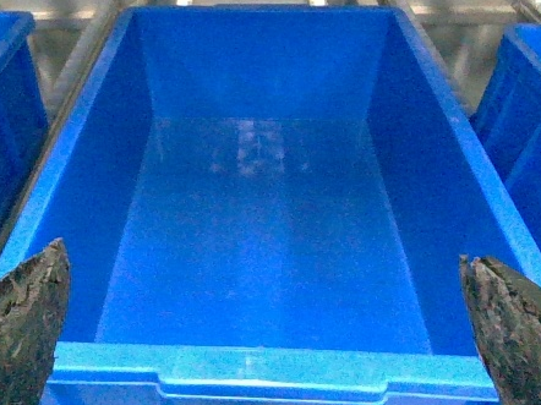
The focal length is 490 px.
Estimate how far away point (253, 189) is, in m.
0.628
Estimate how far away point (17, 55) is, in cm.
59.6
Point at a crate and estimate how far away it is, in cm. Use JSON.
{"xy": [267, 185], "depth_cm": 63.4}
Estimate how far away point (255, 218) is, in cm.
58.8
